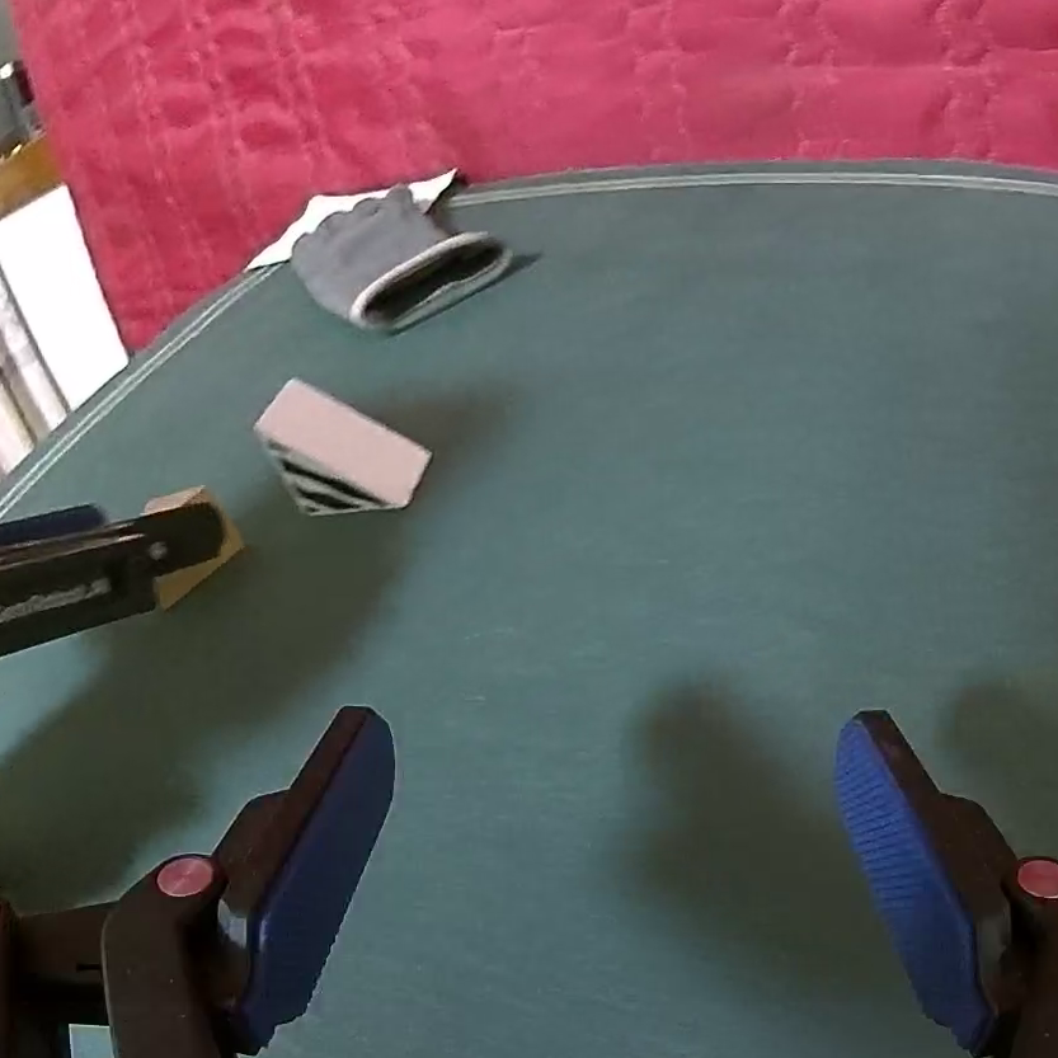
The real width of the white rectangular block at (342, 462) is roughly 3.9 centimeters.
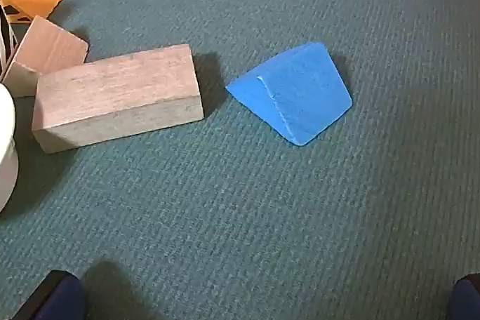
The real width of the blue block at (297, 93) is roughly 3.2 centimeters.
